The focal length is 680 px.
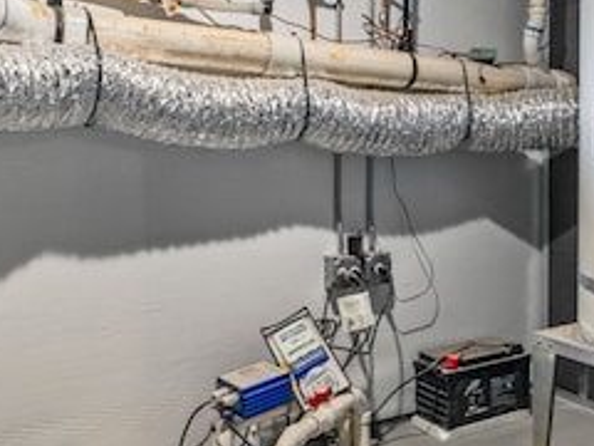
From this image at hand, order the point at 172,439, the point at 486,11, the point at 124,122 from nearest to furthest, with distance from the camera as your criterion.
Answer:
the point at 124,122, the point at 172,439, the point at 486,11

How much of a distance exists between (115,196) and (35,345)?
0.50 meters

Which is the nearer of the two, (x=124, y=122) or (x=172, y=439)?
(x=124, y=122)

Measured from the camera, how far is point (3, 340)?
2133 millimetres

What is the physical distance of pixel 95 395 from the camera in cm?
228

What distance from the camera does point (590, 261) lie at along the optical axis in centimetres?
201

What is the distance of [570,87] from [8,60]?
79.2 inches

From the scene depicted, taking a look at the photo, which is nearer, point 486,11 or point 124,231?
point 124,231

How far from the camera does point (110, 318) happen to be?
2.27 meters

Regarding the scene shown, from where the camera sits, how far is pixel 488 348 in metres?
2.84

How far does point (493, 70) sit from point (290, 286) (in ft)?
3.70

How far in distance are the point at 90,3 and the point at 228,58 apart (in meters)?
0.48

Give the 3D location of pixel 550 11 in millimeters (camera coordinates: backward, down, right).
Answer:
(-2928, -962, 1150)

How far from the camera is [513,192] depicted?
2.98 m

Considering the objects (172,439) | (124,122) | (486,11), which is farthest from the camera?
(486,11)

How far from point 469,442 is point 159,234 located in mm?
1376

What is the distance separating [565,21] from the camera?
2.88m

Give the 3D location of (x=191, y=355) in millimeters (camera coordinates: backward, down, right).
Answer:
(-2417, 437, -350)

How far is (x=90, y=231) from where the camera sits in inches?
87.3

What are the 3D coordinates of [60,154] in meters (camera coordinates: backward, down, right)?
(-2.15, -0.22, -0.72)

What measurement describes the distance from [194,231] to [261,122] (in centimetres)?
49

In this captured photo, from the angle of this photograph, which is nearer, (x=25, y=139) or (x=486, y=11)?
(x=25, y=139)

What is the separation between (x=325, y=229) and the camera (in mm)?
2610
